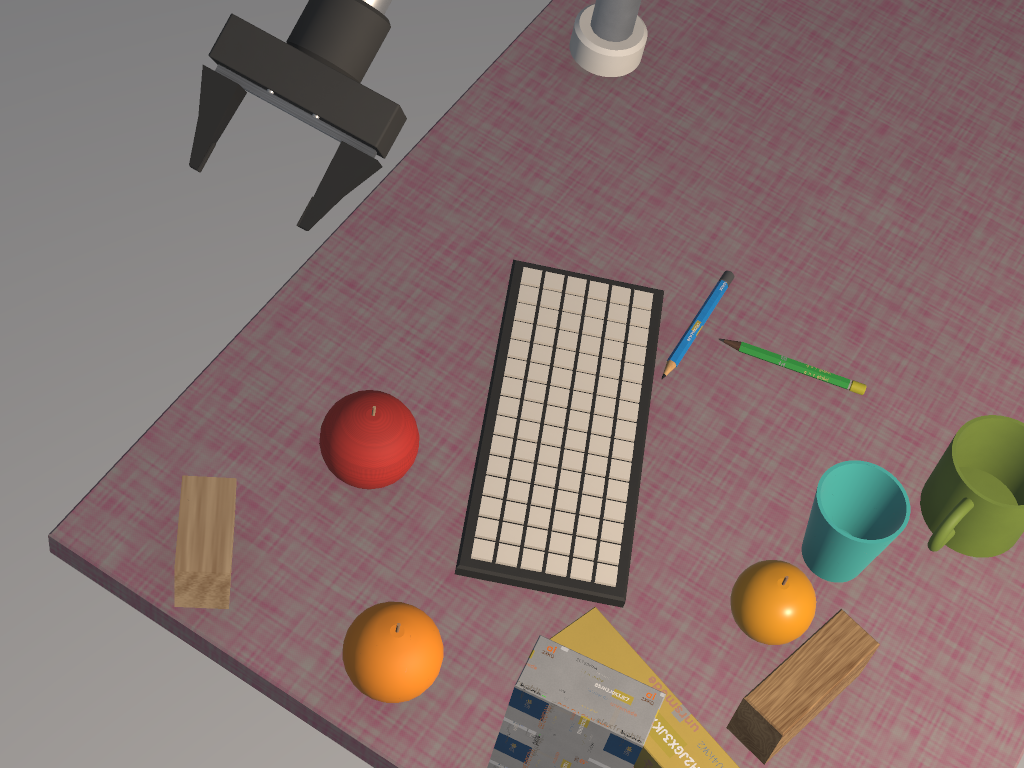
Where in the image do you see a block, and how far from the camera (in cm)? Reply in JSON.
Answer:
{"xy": [205, 542], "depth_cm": 135.5}

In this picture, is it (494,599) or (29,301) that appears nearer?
(494,599)

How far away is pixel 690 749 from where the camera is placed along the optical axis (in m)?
1.338

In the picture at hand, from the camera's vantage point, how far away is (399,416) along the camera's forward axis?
1427 millimetres

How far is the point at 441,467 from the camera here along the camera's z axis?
1.484 m

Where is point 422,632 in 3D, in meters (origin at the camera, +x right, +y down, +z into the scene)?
(-0.063, 0.174, 1.332)

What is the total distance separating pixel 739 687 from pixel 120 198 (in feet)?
4.133

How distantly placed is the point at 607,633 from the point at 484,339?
0.973 ft

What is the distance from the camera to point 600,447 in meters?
1.496

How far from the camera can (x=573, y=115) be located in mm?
1714

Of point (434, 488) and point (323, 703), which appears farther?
point (434, 488)

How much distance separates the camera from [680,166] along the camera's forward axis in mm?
1697

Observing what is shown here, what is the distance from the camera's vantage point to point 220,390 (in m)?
1.495

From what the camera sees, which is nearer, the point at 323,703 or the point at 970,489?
the point at 323,703

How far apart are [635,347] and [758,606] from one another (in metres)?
0.263

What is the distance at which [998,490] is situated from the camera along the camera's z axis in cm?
154.3

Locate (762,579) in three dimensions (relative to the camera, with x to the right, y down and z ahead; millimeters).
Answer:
(185, 145, 1403)
